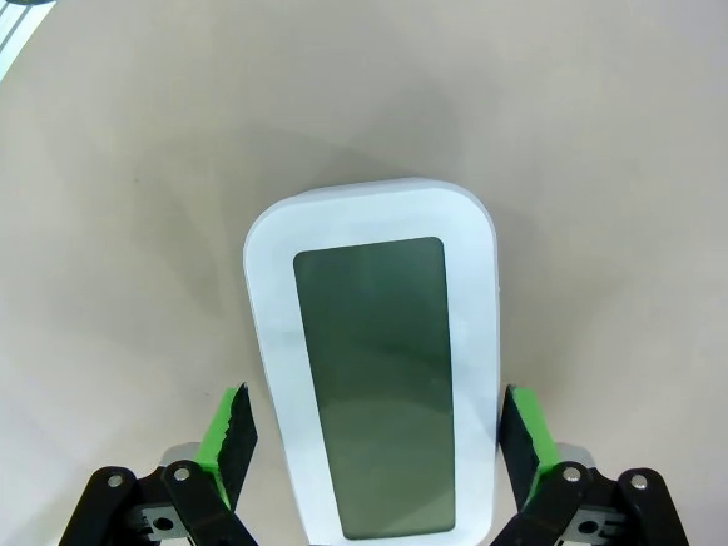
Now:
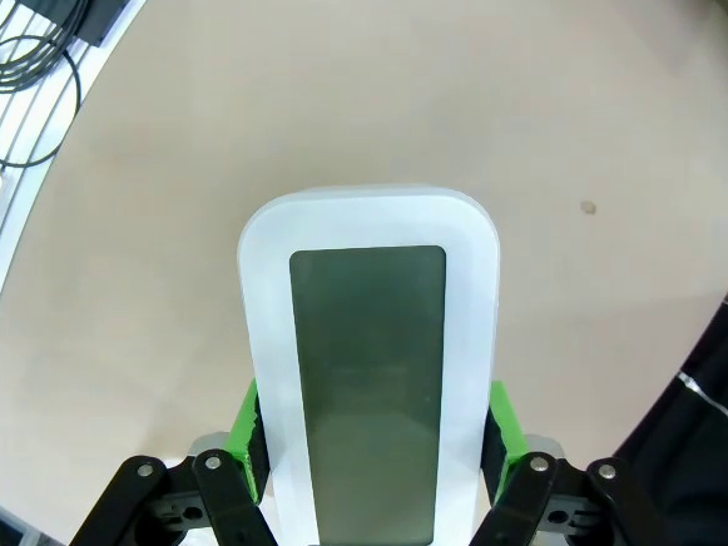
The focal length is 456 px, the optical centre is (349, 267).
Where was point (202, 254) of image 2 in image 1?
[156, 298]
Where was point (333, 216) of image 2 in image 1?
moved
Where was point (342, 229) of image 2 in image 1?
moved
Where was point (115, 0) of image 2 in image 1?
out of view
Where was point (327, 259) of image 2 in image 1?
moved
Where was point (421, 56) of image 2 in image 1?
[610, 61]
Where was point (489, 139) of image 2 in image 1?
[675, 233]
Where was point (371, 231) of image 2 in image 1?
moved
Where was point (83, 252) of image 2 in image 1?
[0, 238]
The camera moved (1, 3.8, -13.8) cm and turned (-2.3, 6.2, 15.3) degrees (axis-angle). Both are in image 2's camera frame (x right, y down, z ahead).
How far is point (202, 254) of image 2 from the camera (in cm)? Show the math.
Same point in image 1: (156, 298)
Lens distortion: too large to triangulate
Depth ≈ 30.5 cm
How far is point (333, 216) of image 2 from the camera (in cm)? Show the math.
Same point in image 1: it moved, so can't triangulate
Depth ≈ 10.4 cm
